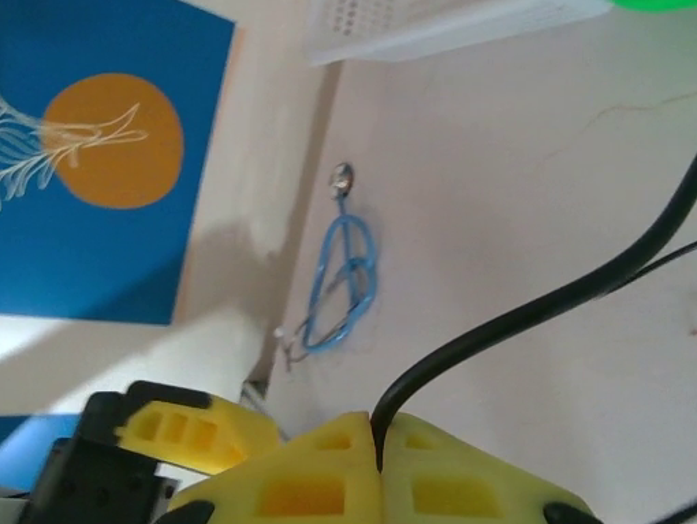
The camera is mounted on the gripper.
| nearer the camera, the point at (674,520) or the point at (622,12) | The point at (674,520). |
| nearer the camera, the point at (502,387) or the point at (30,48) | The point at (502,387). |
| nearer the camera, the point at (667,259) or the point at (338,203) | The point at (667,259). |
| the point at (342,259) depth value | 63.8 cm. |
| Distance (the point at (502,387), the point at (338,203)) | 32.5 cm. |
| point-to-point distance the point at (342,259)–the point at (30,48) | 41.2 cm. |
